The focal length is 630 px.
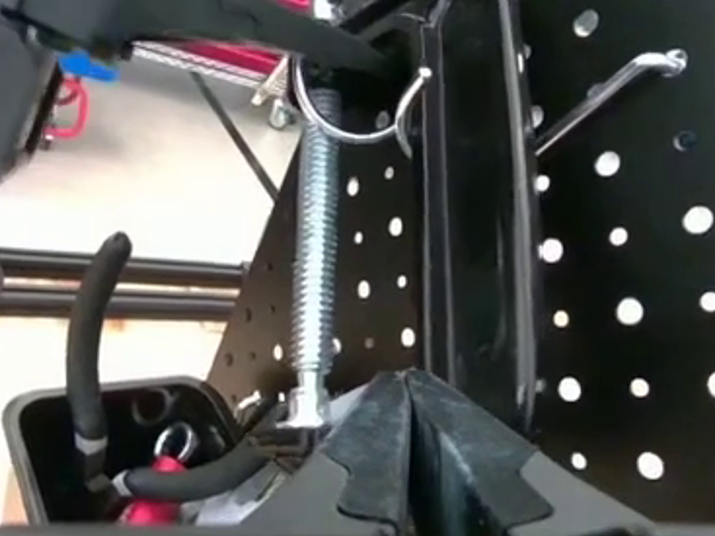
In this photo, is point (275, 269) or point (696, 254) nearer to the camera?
point (696, 254)

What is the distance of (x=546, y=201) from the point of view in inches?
6.37

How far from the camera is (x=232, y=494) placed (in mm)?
213

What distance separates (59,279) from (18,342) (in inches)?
3.24

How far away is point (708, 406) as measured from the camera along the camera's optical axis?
13.2 centimetres

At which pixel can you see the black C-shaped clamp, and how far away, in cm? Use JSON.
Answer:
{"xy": [466, 188], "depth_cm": 15.6}

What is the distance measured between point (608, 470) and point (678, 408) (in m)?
0.023

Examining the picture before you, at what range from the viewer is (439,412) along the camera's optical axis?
0.087 metres

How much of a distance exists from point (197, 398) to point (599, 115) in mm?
187

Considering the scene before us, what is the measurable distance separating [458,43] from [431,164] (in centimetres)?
3.3

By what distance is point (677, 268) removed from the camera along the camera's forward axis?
0.453 feet

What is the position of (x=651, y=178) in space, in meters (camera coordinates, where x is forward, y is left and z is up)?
(0.143, -0.066, 0.020)

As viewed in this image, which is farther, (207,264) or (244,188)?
(244,188)

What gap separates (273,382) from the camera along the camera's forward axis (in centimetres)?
24.3

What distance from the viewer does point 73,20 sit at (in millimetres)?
139

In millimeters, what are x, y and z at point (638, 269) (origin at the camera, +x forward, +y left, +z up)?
(144, -63, -1)

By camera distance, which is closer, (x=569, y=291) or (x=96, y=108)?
(x=569, y=291)

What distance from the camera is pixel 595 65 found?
0.154m
